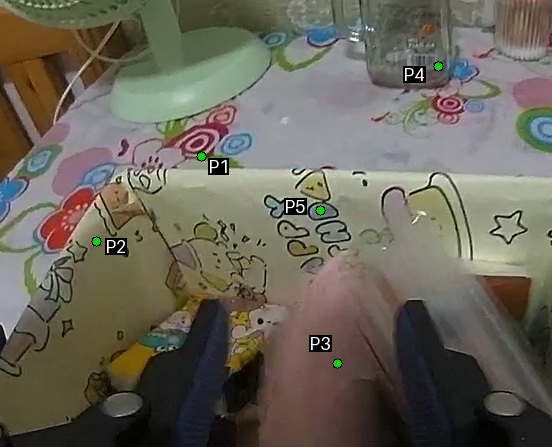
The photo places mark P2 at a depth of 183 mm.
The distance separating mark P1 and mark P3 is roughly 283 mm.
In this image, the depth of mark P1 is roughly 374 mm.
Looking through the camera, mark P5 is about 174 mm away.
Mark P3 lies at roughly 116 mm from the camera.
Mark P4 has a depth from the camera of 360 mm.
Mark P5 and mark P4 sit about 252 mm from each other.
